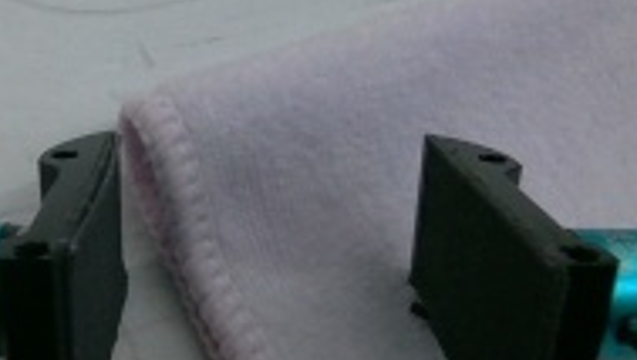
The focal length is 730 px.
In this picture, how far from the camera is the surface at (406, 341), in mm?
97 millimeters.
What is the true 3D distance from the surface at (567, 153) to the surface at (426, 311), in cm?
4.9 centimeters.
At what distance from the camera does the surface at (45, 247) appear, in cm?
6.7 centimeters.
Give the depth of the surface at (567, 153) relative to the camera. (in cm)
13.2 centimeters.
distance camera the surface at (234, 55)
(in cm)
13.3 centimeters.
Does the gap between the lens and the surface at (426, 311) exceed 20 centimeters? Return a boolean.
False
